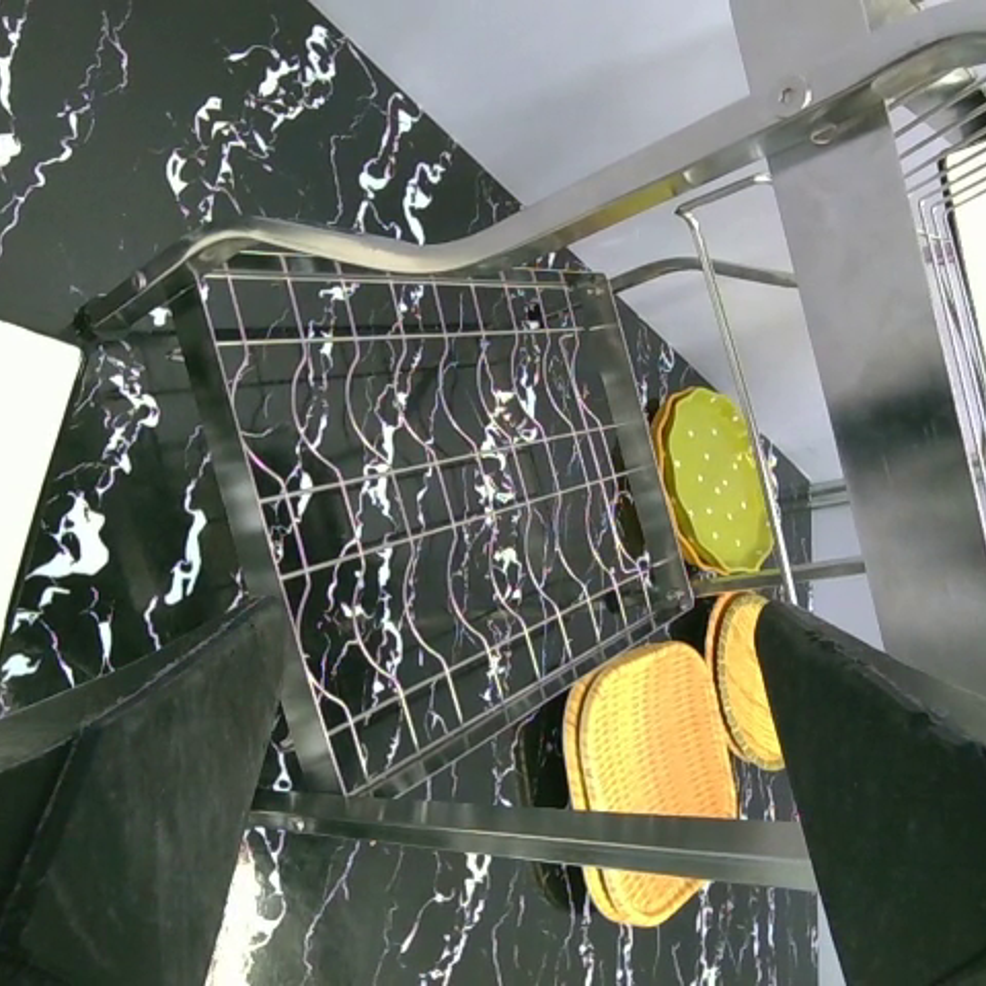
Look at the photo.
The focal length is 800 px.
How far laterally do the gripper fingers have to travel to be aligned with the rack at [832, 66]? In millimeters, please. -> 68 millimeters right
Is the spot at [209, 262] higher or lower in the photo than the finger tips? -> higher
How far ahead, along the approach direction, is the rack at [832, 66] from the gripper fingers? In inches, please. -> 4.3 inches
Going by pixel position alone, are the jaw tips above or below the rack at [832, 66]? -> below
